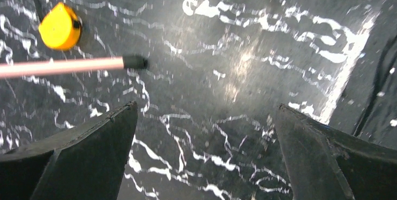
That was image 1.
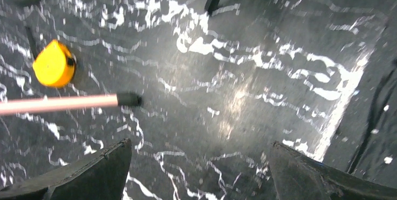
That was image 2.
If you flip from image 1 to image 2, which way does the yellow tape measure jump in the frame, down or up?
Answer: down
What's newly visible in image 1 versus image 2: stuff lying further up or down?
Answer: down
